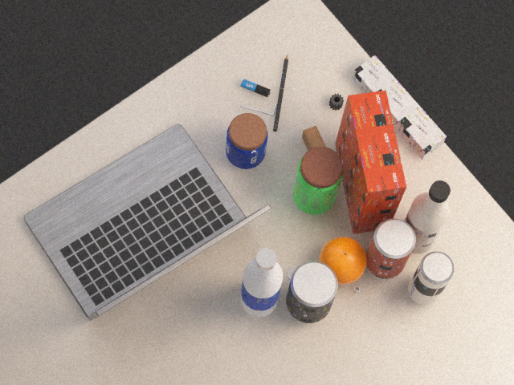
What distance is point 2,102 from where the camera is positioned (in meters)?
3.37

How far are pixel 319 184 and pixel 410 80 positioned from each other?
1299 millimetres

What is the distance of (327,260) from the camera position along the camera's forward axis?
2237 mm

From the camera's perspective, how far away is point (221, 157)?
235.1cm

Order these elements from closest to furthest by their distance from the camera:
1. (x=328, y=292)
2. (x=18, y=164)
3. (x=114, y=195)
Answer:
1. (x=328, y=292)
2. (x=114, y=195)
3. (x=18, y=164)

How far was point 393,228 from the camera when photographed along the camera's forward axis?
219.4 cm

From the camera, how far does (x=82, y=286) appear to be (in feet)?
7.39

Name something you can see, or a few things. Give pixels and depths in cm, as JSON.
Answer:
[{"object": "bottle", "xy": [429, 216], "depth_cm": 215.9}, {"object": "can", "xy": [390, 248], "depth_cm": 218.3}]

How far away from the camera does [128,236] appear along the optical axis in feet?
7.49

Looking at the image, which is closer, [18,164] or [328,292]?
[328,292]

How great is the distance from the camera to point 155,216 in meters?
2.30

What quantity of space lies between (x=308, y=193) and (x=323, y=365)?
0.27 metres

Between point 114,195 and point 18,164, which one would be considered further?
point 18,164

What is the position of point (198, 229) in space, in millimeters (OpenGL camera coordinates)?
(-95, -61, -2294)

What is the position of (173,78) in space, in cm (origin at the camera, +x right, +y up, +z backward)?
(-14.1, 19.4, -239.5)

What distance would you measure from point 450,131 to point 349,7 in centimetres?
40.3

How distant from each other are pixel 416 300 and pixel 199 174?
410 millimetres

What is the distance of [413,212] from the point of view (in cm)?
218.3
